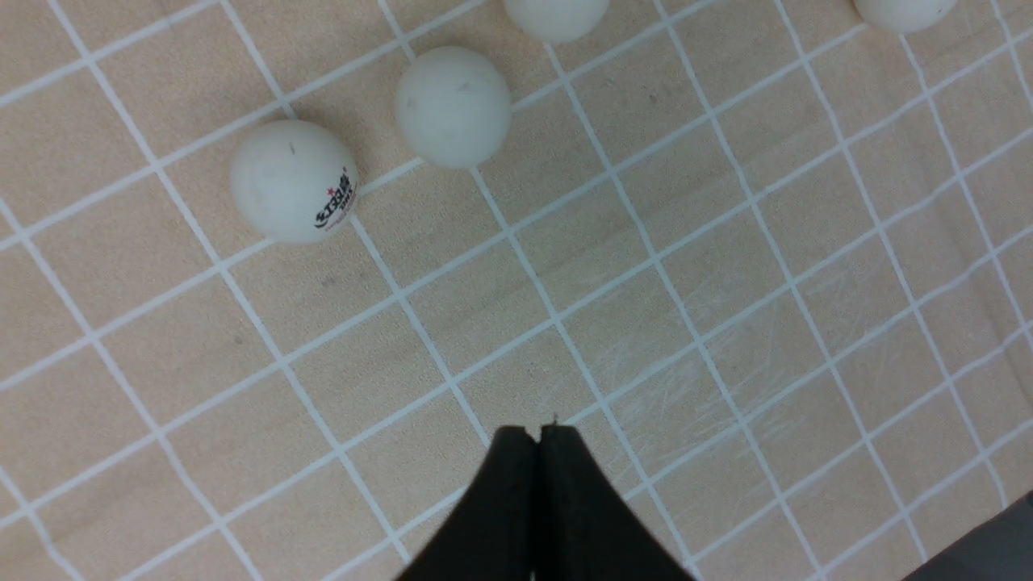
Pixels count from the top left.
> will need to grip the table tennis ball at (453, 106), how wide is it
approximately 3.8 centimeters
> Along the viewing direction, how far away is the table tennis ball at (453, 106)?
approximately 23.2 centimeters
